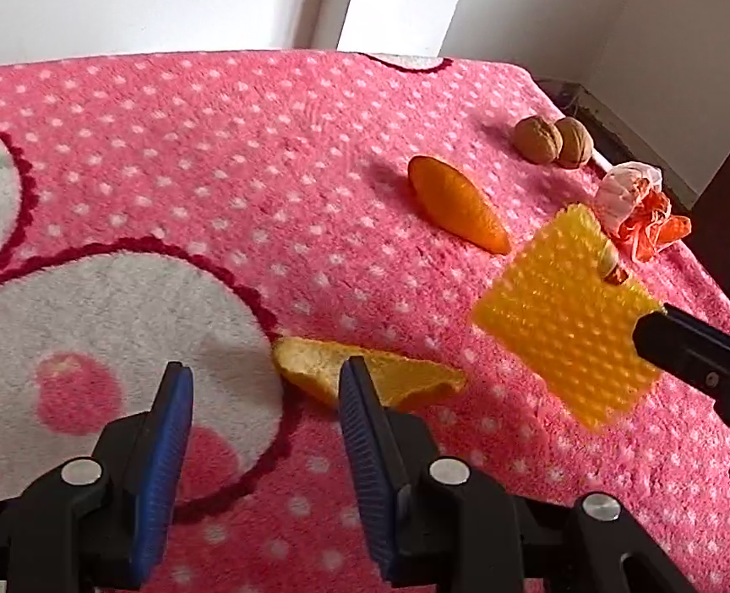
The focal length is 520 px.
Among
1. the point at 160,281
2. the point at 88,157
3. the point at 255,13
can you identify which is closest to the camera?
the point at 160,281

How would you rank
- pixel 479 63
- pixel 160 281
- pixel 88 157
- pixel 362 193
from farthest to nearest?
1. pixel 479 63
2. pixel 362 193
3. pixel 88 157
4. pixel 160 281

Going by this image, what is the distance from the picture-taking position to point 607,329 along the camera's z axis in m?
0.185

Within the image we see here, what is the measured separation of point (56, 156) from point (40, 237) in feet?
0.170

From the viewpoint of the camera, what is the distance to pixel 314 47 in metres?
1.015

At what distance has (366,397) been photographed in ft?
0.352

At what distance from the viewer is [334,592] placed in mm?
140

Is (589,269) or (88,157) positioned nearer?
(589,269)

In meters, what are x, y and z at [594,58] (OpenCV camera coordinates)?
(0.929, -0.869, 1.725)

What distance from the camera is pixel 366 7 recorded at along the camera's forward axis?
2.917ft

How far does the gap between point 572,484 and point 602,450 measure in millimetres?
27

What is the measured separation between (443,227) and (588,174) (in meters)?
0.175

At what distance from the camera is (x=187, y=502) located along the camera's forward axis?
14.3 cm

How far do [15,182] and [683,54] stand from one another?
1.938 metres

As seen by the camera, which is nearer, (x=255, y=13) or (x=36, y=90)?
(x=36, y=90)

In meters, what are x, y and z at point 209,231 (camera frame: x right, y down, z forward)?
(-0.066, -0.028, 0.214)

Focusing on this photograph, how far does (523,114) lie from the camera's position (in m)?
0.390

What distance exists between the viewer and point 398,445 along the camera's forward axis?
95mm

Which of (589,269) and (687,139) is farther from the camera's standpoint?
(687,139)

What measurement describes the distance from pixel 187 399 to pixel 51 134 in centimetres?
18.4

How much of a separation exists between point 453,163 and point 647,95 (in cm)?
175.2

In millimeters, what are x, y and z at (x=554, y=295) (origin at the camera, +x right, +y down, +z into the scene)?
(72, 1, 187)

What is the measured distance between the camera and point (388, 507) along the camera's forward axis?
0.080 metres
